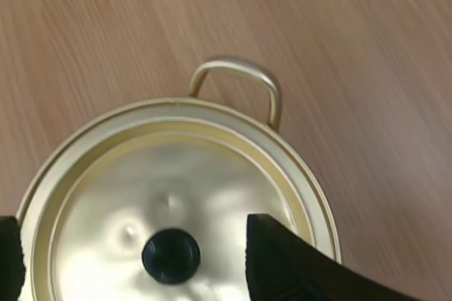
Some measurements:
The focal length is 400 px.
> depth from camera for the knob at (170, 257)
18.2 cm.
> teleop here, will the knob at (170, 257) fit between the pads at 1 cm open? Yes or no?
No.
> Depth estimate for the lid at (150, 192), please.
22.1 cm.
